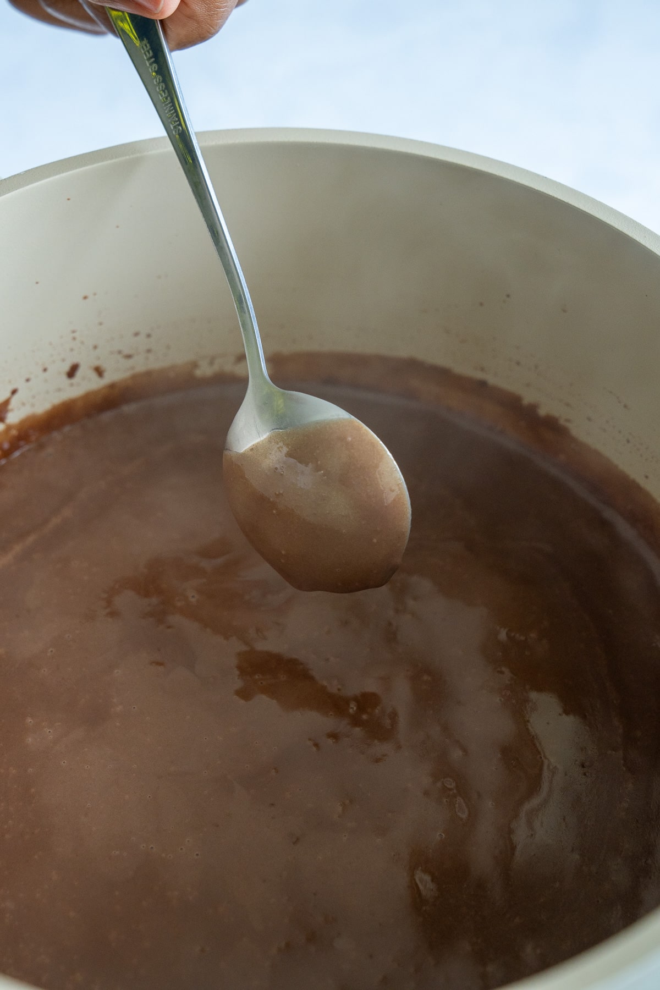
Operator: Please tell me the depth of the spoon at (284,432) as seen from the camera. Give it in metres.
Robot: 0.307 m
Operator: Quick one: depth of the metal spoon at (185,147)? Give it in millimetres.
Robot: 302 mm
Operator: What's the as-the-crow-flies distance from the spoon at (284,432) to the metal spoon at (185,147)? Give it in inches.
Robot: 2.8 in
